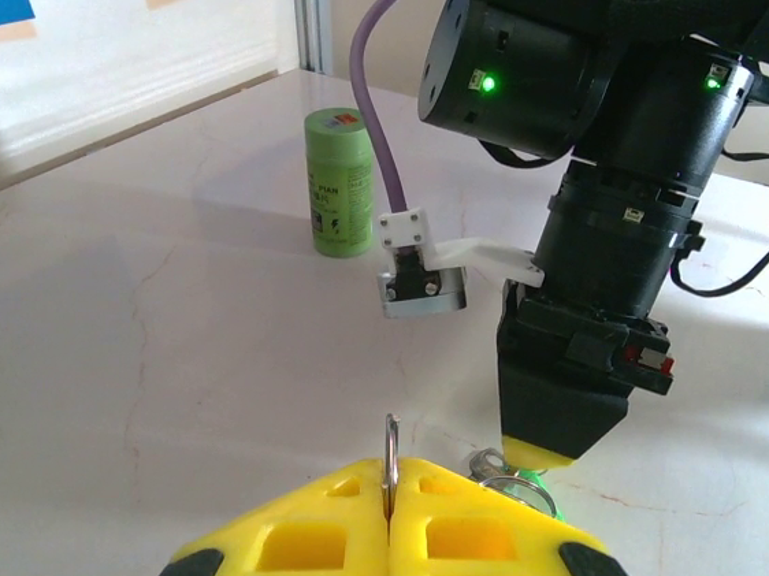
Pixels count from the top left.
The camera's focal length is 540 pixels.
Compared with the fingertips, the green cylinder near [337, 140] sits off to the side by 1.4 inches to the left.
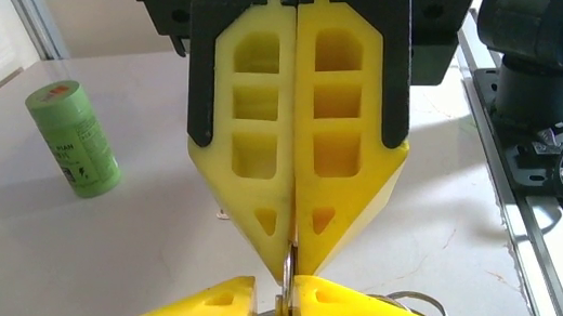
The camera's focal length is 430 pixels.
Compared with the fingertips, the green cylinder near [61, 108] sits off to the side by 7.2 inches to the left.
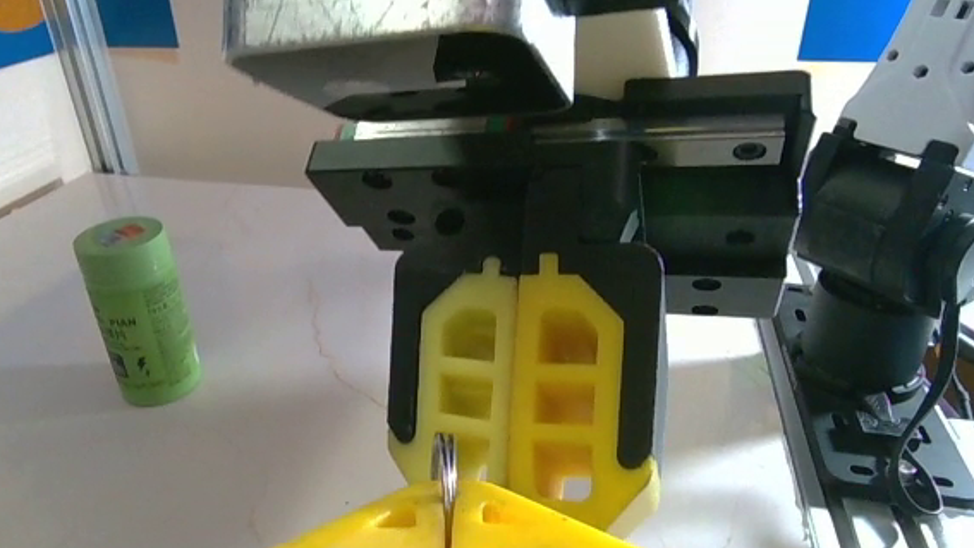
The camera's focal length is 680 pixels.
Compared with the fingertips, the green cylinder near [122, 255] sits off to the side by 6.9 inches to the left.
